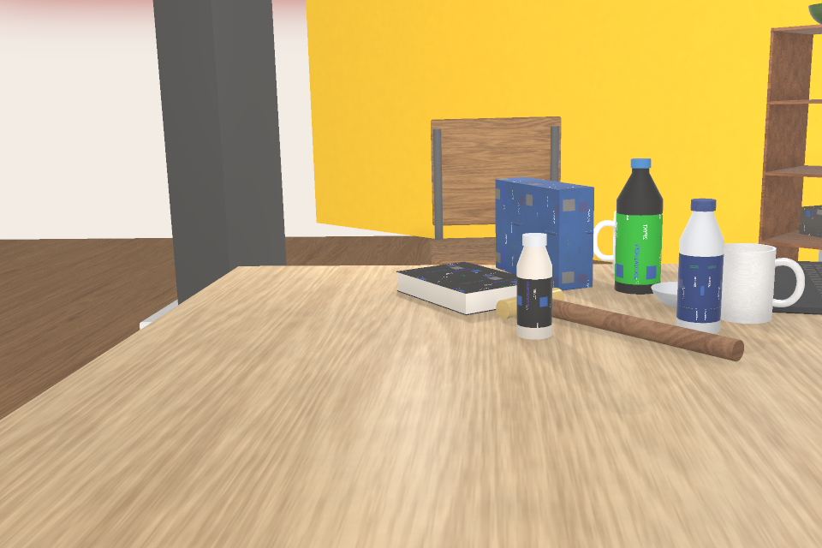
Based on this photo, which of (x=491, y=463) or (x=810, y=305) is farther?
(x=810, y=305)

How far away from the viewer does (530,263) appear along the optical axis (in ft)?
3.417

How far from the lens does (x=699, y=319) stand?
105.7 cm

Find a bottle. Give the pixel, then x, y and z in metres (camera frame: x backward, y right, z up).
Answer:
(700, 270), at (-1.044, 0.358, 0.005)

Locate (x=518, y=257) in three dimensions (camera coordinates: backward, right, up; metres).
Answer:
(-1.428, 0.182, 0.028)

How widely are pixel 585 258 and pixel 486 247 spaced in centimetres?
129.0

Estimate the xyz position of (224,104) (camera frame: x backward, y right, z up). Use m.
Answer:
(-2.221, -0.490, 0.445)

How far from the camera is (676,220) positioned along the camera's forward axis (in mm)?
4393

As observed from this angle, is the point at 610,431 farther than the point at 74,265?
No

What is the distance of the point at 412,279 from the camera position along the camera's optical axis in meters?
1.303

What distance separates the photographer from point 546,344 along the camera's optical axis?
1.034m

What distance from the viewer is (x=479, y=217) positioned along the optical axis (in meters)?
2.783

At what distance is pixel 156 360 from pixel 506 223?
676mm

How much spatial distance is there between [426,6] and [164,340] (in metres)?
4.680

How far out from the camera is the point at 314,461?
0.713 meters

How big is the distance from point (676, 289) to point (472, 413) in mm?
551

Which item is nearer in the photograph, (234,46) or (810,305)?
(810,305)

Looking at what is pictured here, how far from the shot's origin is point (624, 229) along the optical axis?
4.184 ft
